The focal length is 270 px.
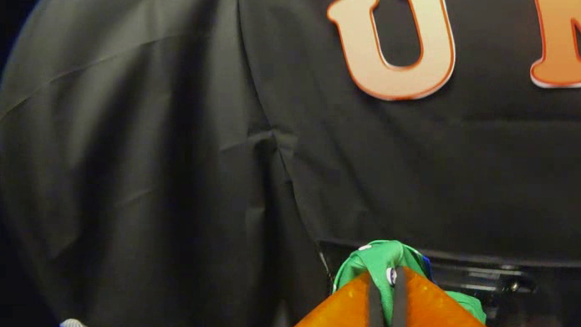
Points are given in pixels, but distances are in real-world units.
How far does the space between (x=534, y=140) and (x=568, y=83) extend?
0.145 metres

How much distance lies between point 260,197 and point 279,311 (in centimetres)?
45.3

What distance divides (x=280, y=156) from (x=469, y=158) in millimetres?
497

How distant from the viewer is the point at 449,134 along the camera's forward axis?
1.529 ft

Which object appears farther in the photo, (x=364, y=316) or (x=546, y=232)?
(x=546, y=232)

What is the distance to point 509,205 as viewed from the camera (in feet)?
1.368

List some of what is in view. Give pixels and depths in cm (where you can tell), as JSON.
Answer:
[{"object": "bright green soft cloth garment", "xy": [380, 259]}, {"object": "booth", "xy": [196, 125], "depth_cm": 65.9}]

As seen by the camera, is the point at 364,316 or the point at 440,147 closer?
the point at 364,316

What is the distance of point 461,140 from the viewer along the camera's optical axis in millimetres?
451

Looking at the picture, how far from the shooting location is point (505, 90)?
34.2 centimetres

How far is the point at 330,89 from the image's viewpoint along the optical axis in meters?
0.658

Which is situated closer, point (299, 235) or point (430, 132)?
point (430, 132)

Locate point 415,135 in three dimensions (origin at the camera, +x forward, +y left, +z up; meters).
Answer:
(0.528, -0.265, 0.068)

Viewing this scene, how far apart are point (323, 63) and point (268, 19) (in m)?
0.241

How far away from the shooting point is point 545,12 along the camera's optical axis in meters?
0.216

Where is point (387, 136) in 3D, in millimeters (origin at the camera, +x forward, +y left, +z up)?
(587, -221, 71)

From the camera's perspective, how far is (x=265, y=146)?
0.746m

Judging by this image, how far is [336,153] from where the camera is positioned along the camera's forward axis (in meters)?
0.725
